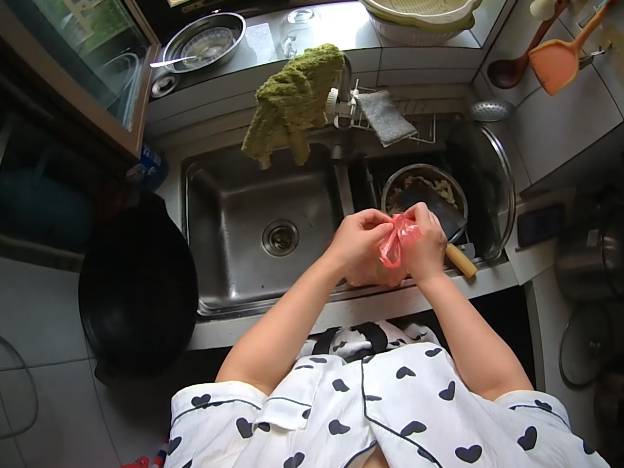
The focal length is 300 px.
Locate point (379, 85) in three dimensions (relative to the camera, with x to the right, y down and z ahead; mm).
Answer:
(158, -373, 664)

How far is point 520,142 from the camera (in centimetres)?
50.2

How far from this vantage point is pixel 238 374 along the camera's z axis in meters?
0.314

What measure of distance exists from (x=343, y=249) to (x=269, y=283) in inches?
18.35

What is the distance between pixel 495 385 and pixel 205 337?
0.566 metres

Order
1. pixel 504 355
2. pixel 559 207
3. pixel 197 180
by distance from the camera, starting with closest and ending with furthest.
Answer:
pixel 504 355 < pixel 559 207 < pixel 197 180

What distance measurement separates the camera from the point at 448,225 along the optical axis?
2.062 ft

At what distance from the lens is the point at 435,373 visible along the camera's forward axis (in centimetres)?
29.7

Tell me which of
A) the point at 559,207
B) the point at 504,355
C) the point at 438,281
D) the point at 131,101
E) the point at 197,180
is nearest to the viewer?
the point at 504,355

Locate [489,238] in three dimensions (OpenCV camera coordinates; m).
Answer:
(0.421, 0.009, 0.624)

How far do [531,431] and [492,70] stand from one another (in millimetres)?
629

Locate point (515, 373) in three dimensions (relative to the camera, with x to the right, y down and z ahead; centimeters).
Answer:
(24.8, 17.4, 27.7)

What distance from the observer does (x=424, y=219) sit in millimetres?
415

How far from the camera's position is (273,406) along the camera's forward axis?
0.823ft

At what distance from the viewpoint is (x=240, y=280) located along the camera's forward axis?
833mm

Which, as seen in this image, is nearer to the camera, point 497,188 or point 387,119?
point 387,119

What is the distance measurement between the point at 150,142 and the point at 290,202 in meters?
0.445

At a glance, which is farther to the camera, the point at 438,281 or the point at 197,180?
the point at 197,180

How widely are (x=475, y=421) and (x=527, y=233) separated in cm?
54.8

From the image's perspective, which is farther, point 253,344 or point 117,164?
point 117,164

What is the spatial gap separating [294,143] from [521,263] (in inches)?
22.33

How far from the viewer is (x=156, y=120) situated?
0.652 meters

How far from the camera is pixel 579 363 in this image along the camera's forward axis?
0.470m
